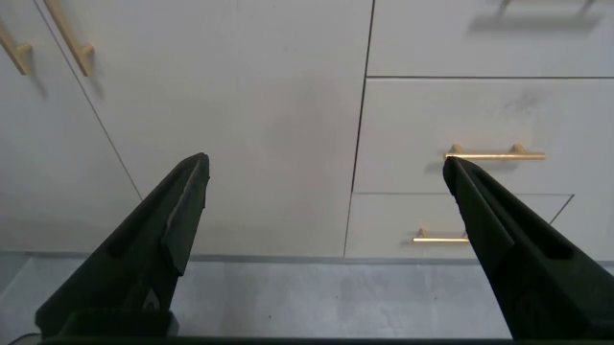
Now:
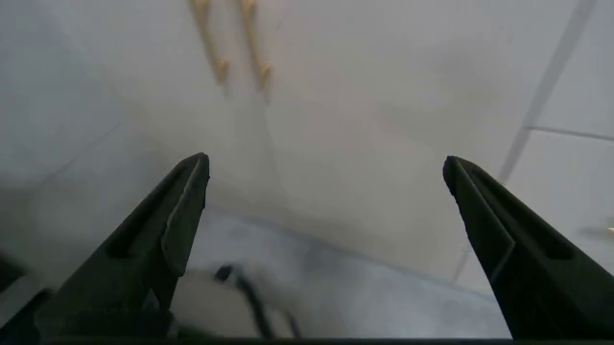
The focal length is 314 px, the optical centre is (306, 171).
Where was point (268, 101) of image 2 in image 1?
[97, 87]
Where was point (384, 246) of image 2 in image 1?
[271, 239]
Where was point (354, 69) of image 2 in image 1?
[190, 32]
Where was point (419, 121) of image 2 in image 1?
[270, 84]
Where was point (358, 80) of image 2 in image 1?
[198, 46]
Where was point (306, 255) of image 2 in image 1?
[192, 278]
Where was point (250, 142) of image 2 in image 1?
[88, 148]
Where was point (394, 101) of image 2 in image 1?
[241, 64]
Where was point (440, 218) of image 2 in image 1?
[315, 188]
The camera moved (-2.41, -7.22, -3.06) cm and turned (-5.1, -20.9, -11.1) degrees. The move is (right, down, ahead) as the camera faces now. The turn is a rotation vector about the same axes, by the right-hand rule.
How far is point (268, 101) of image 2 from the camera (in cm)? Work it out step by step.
Same point in image 1: (97, 87)
Lens distortion: small
With the camera's turn undone = (97, 87) rotated by (5.1, 20.9, 11.1) degrees = (250, 46)
Shift in y = 46 - 101 = -55 px
Pixels from centre = 46 - 171 = -125 px
Depth = (focal length · move down - pixels from centre · move ahead) / shift = (314 · (-7.22) - (-125) · (-3.06)) / (-55) = (-2267.08 - 382.5) / (-55) = -2649.58 / (-55) = 48.2 cm
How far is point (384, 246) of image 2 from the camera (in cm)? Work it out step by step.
Same point in image 1: (271, 239)
Lens distortion: small
With the camera's turn undone = (271, 239) rotated by (5.1, 20.9, 11.1) degrees = (376, 214)
Shift in y = 214 - 246 = -32 px
Pixels from centre = 214 - 171 = 43 px
Depth = (focal length · move down - pixels from centre · move ahead) / shift = (314 · (-7.22) - 43 · (-3.06)) / (-32) = (-2267.08 - (-131.58)) / (-32) = -2135.5 / (-32) = 66.7 cm
